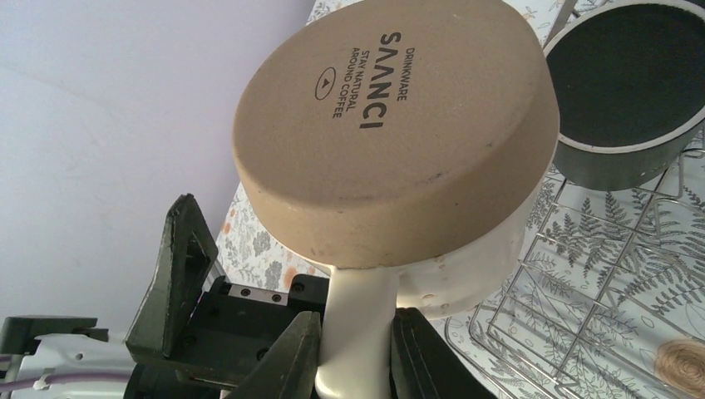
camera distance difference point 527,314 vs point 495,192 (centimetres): 25.1
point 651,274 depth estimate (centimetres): 26.8
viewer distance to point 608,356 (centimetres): 27.4
